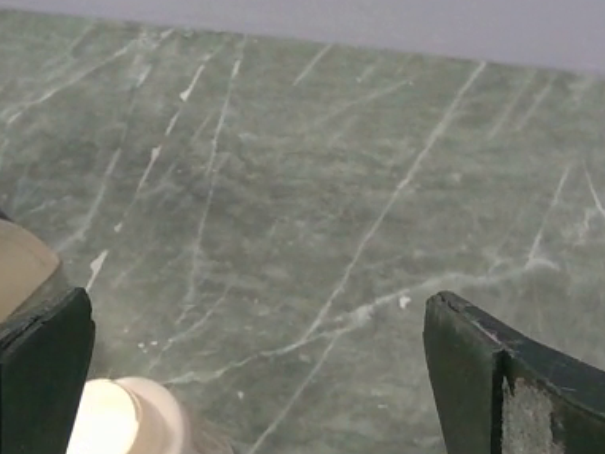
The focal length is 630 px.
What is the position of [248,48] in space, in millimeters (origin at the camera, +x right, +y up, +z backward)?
(-56, 184, -641)

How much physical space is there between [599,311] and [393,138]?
0.219 metres

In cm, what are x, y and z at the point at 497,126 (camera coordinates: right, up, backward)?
(16.9, 8.8, -54.7)

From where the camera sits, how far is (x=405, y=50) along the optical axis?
1.989 feet

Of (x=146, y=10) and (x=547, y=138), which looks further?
(x=146, y=10)

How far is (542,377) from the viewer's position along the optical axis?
8.9cm

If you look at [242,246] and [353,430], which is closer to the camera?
[353,430]

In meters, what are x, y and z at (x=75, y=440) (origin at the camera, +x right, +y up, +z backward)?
(-0.112, -0.105, -0.302)

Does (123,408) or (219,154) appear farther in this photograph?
(219,154)

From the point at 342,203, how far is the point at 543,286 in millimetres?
171

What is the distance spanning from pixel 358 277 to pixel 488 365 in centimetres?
39.1

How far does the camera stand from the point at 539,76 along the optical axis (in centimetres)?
56.6

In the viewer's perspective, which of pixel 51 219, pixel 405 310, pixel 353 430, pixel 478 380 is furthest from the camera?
pixel 51 219

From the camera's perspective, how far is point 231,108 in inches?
23.79

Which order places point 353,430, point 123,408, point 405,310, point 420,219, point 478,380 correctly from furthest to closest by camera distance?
point 420,219 > point 405,310 > point 353,430 > point 123,408 > point 478,380

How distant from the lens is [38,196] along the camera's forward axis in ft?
1.922

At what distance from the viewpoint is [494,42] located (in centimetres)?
56.6

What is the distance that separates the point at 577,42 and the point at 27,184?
518 mm

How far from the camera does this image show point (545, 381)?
0.088m

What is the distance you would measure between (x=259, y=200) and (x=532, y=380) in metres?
0.464

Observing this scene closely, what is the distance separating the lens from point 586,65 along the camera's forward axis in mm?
557

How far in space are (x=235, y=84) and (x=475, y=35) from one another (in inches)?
9.07

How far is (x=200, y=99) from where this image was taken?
617 millimetres
